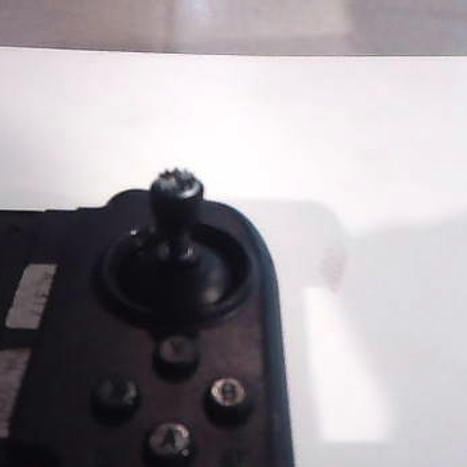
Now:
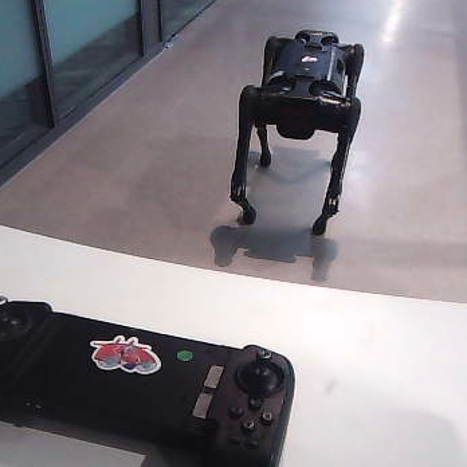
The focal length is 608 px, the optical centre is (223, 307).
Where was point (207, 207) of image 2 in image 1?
[21, 21]
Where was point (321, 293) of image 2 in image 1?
[249, 61]
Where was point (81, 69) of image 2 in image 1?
out of view
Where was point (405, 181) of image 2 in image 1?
out of view
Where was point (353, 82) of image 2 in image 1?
out of view
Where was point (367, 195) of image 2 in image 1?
out of view
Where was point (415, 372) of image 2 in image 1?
out of view
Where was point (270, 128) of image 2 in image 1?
out of view
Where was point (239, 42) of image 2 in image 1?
out of view
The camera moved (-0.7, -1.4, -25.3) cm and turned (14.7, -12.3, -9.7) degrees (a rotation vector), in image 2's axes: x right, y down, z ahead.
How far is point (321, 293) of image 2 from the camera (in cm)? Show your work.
Same point in image 1: (249, 61)
Lens distortion: small
With the camera's turn undone = (249, 61) rotated by (-14.7, 12.3, 9.7) degrees = (405, 241)
Shift in x = 405 - 321 = 84 px
Pixels from centre = 405 - 223 = 182 px
Depth = (focal length * move right - pixels from centre * move ahead) / shift = (608 * (-0.7) - 182 * (-25.3)) / 84 = (-425.6 - (-4604.6)) / 84 = 4179 / 84 = 49.8 cm
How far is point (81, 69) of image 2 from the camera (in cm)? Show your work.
Same point in image 1: out of view, so can't triangulate
Depth ≈ 247.5 cm
